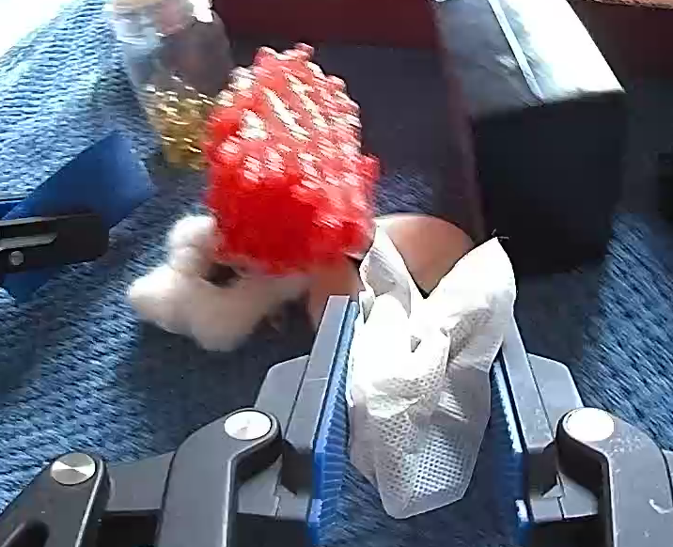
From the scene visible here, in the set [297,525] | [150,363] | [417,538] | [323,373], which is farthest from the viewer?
[150,363]

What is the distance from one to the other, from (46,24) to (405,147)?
14.66 inches

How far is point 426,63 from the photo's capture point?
251 millimetres

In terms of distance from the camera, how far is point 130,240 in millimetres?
229

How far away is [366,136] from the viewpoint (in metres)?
0.231

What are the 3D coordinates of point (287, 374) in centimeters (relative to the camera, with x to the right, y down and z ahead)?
(-0.9, 1.8, 10.0)

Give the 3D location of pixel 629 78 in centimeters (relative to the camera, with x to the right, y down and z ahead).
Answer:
(12.2, -7.9, 21.1)

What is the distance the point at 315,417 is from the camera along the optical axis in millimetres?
88

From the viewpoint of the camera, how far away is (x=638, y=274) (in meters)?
0.163

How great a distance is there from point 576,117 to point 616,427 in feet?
0.259

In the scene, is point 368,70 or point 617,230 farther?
point 368,70

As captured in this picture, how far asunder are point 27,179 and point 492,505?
10.50 inches

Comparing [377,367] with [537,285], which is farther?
[537,285]

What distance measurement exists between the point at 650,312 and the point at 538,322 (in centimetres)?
3.5

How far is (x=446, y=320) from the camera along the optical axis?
110 mm

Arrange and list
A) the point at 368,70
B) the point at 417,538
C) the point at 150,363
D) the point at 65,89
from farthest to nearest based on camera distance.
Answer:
the point at 65,89
the point at 368,70
the point at 150,363
the point at 417,538

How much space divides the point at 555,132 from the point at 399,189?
0.086 metres

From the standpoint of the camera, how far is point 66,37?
0.378m

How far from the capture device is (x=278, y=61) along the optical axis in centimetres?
17.7

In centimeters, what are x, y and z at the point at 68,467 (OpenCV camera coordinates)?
(-4.0, 3.0, 7.6)

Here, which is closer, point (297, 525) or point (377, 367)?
point (297, 525)

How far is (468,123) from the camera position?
131 millimetres
